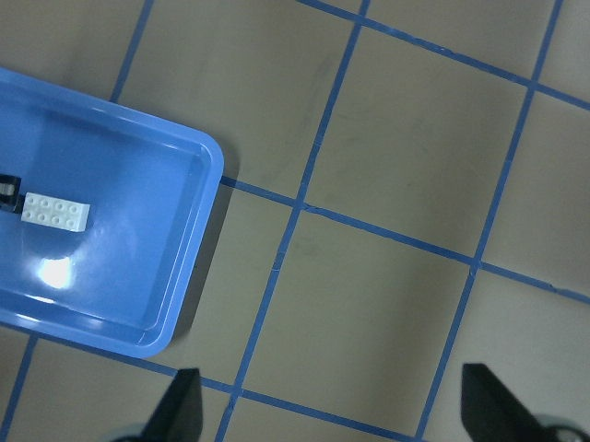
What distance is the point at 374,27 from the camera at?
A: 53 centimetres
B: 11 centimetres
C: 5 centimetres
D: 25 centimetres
A
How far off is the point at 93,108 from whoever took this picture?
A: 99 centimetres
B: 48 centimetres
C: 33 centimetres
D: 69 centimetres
B
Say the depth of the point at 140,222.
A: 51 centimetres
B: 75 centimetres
A
